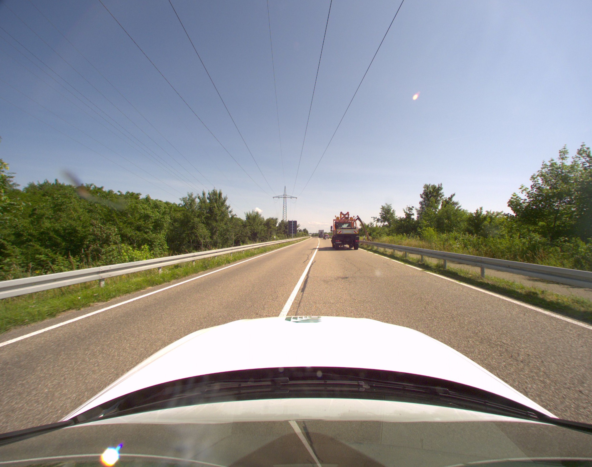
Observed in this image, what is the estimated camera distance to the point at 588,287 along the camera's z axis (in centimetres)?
409

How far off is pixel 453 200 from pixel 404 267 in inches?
1325

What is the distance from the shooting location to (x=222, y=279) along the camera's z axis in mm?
7714

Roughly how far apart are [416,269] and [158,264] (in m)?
9.70

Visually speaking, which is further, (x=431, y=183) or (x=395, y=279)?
(x=431, y=183)

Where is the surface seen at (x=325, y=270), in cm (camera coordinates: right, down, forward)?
(106, 155, 917)

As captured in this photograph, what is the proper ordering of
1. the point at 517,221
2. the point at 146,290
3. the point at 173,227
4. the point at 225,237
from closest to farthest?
the point at 146,290 → the point at 517,221 → the point at 173,227 → the point at 225,237

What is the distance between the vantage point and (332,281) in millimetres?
7223

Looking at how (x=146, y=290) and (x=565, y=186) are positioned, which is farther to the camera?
(x=565, y=186)

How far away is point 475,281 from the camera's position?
6487 millimetres

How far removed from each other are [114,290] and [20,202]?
18.5 ft

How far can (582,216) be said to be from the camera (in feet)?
35.3

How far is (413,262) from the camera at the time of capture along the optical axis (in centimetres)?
1094

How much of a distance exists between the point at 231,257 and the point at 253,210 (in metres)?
30.8

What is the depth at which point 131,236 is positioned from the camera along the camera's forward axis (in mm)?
14876

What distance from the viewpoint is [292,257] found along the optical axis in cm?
1492

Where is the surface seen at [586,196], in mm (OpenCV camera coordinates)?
(13363, -1626, 10338)

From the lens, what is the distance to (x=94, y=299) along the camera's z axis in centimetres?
505

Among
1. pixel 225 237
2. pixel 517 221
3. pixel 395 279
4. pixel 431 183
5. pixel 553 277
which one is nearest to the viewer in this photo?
pixel 553 277

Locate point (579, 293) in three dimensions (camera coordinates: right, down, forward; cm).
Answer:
(735, 160, 584)

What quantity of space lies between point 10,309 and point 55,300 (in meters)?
0.63

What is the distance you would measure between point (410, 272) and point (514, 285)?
297 cm

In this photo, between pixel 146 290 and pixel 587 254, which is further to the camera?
pixel 587 254
